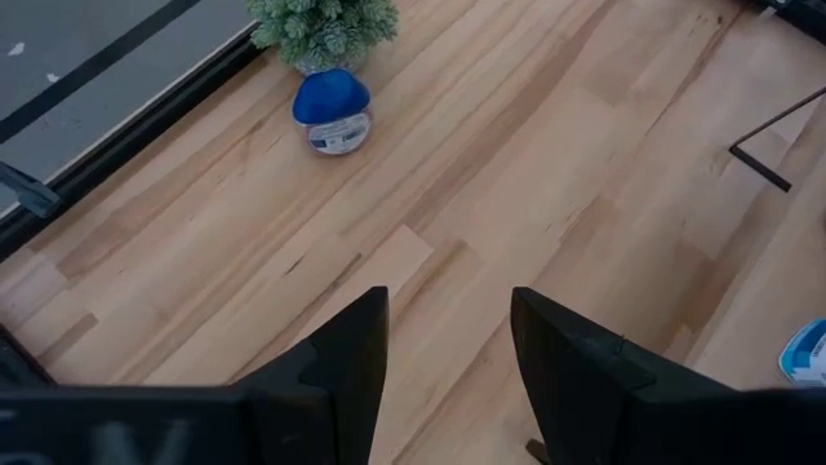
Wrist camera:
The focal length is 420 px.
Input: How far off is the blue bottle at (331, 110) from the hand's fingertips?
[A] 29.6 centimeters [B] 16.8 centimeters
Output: A
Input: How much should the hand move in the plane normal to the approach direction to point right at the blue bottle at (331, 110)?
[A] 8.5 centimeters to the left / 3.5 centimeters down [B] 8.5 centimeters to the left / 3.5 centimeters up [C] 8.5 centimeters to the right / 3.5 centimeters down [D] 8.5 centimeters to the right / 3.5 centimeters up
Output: B
